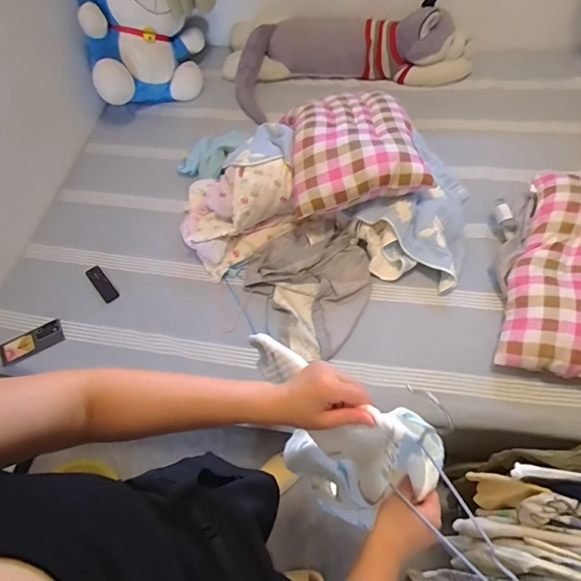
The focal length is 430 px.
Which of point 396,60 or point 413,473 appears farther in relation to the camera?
point 396,60

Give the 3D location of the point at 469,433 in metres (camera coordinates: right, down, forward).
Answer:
(0.491, 0.394, 1.178)

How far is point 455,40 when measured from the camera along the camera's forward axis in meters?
1.542

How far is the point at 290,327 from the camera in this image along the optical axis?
1.110m

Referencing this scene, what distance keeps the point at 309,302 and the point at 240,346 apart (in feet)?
0.709

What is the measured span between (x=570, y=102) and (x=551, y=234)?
28.41 inches

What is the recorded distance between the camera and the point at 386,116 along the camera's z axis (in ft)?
4.084

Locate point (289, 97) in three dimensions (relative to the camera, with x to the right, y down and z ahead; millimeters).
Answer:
(-4, -746, 1655)

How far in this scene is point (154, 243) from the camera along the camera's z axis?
143.1cm

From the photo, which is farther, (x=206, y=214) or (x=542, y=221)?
(x=206, y=214)

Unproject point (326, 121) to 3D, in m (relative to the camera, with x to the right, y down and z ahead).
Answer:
(0.100, -0.469, 1.191)

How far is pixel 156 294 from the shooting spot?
1254 millimetres

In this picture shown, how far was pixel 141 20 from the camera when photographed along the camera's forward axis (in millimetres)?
1507

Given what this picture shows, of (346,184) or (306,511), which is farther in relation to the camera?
(306,511)

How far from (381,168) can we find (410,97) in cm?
67.5

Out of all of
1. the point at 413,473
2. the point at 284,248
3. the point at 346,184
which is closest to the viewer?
the point at 413,473

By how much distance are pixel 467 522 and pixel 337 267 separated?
2.169ft

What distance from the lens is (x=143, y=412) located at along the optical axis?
0.449m

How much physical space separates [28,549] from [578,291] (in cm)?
112.6

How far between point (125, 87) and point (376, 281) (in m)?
1.157

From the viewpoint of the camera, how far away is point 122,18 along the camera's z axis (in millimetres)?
1467

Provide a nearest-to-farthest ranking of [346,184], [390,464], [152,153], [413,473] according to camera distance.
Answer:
[390,464] < [413,473] < [346,184] < [152,153]

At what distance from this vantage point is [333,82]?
1656 millimetres
